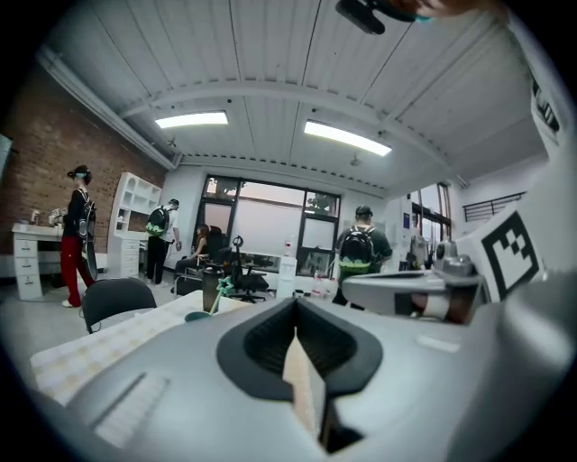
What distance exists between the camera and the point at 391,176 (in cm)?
254.5

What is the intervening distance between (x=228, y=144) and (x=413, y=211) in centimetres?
528.5

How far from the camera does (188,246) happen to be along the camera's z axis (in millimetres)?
2704

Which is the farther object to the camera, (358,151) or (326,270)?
(326,270)

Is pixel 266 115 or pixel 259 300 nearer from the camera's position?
pixel 266 115

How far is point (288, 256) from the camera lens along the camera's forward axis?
259.9cm

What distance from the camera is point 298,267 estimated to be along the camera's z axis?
318.7cm

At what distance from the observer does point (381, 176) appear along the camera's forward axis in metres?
2.65

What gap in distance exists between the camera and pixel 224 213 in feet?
10.05

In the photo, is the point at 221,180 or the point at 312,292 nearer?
the point at 312,292

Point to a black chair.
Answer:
[114,299]

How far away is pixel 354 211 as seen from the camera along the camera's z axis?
312.7 centimetres

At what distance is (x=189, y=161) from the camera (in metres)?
2.66

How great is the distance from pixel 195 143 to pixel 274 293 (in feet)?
11.88

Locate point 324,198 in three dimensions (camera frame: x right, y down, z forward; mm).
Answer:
(788, -870, 3405)

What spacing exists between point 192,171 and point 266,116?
7.814 feet

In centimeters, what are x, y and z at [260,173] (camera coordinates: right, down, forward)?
(-76.4, -134.0, 295.4)

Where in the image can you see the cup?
(196, 317)

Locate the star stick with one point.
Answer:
(223, 286)

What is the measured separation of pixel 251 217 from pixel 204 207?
123.1 centimetres

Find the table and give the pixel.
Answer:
(91, 344)
